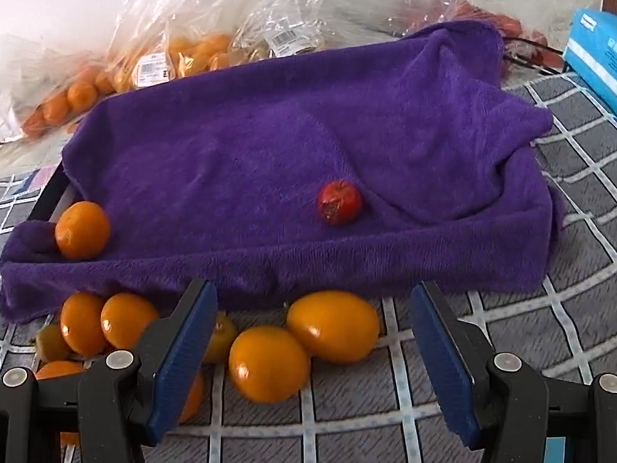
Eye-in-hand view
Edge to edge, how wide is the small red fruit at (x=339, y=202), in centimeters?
2.5 centimeters.
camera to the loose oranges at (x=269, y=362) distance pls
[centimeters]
14.0 centimeters.
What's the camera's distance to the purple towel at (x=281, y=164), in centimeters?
25.5 centimeters.
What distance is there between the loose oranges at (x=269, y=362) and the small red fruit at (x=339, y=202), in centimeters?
9.3 centimeters.
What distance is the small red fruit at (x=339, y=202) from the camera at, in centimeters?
20.2 centimeters.
